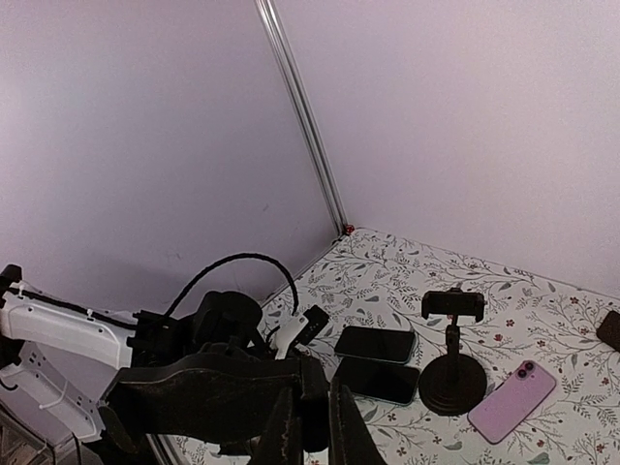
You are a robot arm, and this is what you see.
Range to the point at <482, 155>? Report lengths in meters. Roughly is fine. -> 0.54 meters.
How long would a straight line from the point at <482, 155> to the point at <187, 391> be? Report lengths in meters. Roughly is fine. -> 0.60 meters.
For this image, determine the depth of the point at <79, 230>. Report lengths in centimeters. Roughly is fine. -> 54 centimeters.
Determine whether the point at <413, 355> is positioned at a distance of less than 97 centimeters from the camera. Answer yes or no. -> Yes.
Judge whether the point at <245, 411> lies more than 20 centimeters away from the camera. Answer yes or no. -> No.
